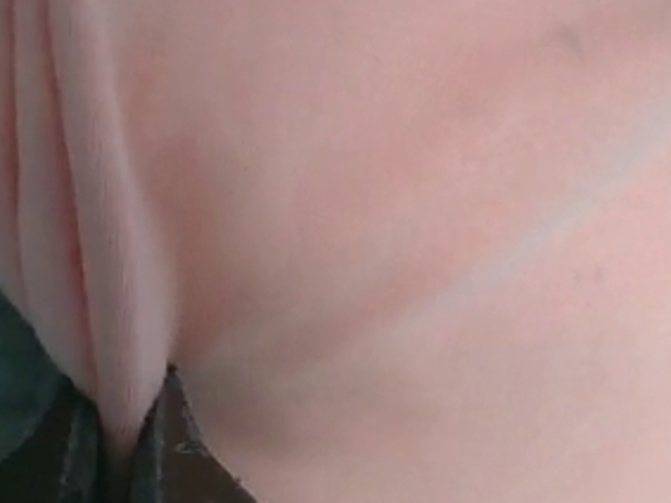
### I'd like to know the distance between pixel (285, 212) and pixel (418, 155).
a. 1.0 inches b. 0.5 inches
a

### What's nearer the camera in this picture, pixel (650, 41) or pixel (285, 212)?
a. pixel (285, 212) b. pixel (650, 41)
a

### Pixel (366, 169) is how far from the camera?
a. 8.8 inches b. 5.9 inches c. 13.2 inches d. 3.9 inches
b

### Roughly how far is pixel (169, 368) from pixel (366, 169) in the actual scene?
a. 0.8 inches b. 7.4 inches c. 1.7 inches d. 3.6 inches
c

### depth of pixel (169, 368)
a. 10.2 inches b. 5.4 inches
b

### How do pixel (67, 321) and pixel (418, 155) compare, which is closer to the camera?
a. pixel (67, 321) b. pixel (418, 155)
a

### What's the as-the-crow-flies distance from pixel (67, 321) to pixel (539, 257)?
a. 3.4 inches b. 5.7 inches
a

